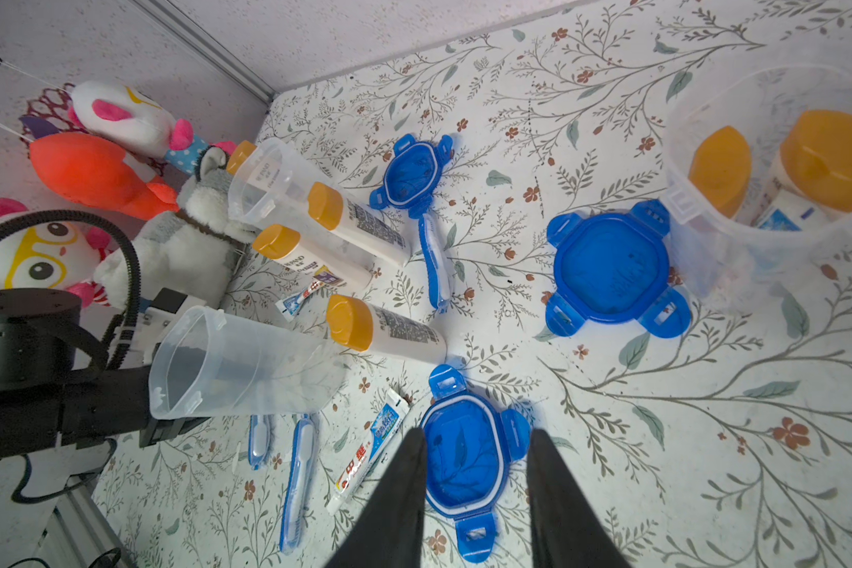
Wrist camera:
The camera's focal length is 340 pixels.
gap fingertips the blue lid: 21.6 cm
